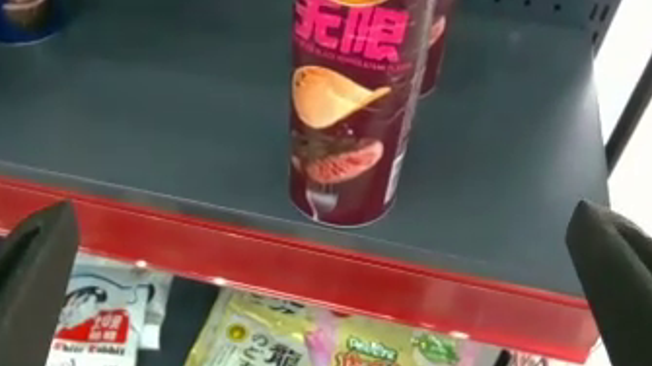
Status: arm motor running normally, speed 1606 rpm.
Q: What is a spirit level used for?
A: A spirit level is used to check whether a surface is perfectly horizontal or vertical.
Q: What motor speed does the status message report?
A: The reported motor speed is 1606 rpm.
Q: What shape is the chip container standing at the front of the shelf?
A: It is a tall cylinder.
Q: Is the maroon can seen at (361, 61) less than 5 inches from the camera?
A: no
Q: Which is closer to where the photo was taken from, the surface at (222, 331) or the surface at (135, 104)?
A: The surface at (135, 104) is in front.
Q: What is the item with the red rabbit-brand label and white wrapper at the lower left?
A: It is a White Rabbit candy packet.
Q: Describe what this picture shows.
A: A dark store shelf with a red front edge holds tall maroon chip canisters, with snack packets on the shelf below and dark gripper fingers at the left and right edges.
